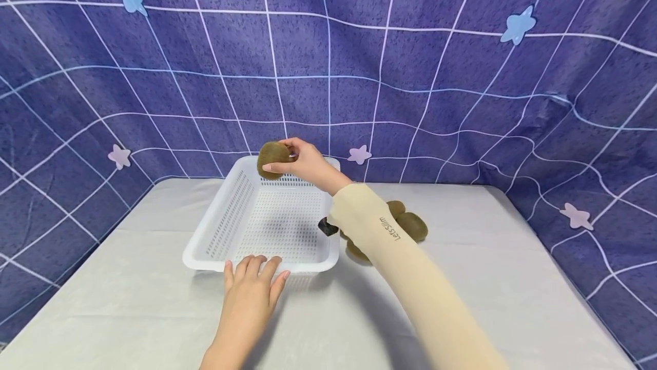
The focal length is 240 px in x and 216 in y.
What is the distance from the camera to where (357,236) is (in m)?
0.330

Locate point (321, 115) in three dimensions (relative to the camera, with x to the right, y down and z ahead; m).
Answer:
(-0.028, -0.169, 0.538)

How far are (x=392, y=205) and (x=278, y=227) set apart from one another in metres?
0.281

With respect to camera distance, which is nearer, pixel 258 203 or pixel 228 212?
pixel 228 212

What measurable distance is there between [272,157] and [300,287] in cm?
27.9

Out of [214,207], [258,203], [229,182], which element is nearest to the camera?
[214,207]

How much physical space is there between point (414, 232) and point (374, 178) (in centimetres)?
21.6

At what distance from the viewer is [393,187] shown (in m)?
0.722

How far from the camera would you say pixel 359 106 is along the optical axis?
0.539 meters

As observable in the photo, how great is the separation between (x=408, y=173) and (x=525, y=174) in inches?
10.51

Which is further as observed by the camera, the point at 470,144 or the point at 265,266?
the point at 470,144

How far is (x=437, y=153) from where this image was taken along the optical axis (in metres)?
0.626

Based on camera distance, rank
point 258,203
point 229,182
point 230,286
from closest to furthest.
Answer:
1. point 230,286
2. point 229,182
3. point 258,203

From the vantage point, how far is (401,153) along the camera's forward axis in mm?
634

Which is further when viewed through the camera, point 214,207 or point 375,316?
point 214,207

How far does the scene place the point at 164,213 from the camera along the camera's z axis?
62.4 centimetres

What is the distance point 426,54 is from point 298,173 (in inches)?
12.19

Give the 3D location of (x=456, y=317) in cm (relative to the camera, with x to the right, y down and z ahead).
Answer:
(13.6, 16.5, 27.3)

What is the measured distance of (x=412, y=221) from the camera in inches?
21.67

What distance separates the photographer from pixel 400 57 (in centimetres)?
41.8

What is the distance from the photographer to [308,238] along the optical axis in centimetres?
56.1

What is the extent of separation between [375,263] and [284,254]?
0.879 feet

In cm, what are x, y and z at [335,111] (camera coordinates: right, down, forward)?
(0.2, -17.9, 54.1)
